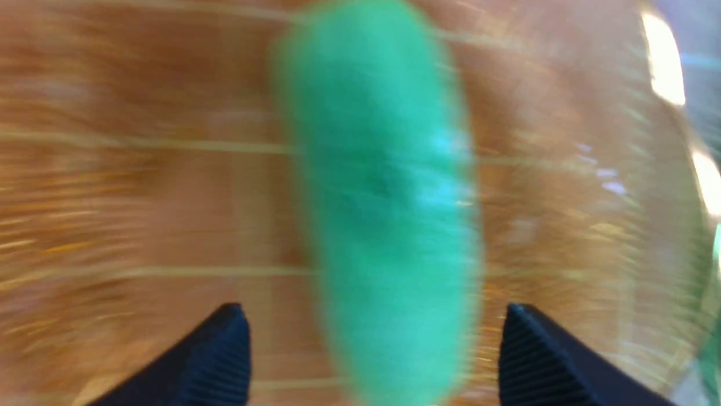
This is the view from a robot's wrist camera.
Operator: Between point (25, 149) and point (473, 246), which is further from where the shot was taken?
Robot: Point (473, 246)
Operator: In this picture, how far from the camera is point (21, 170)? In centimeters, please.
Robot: About 14.0 cm
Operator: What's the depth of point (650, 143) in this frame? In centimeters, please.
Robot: About 19.5 cm
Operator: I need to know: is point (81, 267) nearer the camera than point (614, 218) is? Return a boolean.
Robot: True
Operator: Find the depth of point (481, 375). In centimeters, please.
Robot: About 18.6 cm
